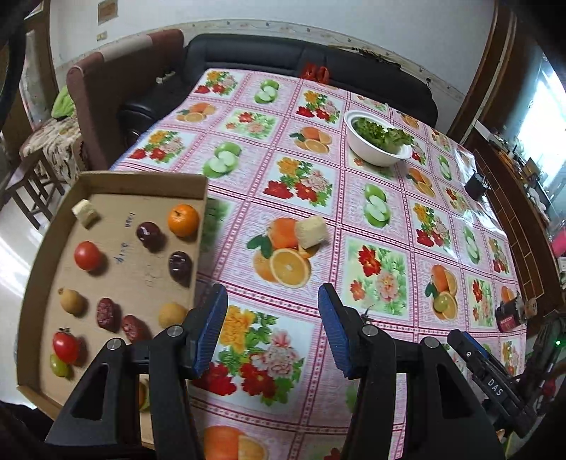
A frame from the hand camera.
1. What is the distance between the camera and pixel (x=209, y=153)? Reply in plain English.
In this image, the depth of pixel (x=209, y=153) is roughly 32 centimetres.
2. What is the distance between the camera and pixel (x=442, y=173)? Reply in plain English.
In this image, the depth of pixel (x=442, y=173) is roughly 42 centimetres.
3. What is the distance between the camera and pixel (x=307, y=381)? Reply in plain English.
In this image, the depth of pixel (x=307, y=381) is roughly 17 centimetres.
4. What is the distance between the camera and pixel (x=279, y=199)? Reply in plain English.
In this image, the depth of pixel (x=279, y=199) is roughly 29 centimetres.
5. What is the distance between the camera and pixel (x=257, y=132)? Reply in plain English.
In this image, the depth of pixel (x=257, y=132) is roughly 37 centimetres.
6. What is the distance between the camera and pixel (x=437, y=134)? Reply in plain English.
In this image, the depth of pixel (x=437, y=134) is roughly 46 centimetres.
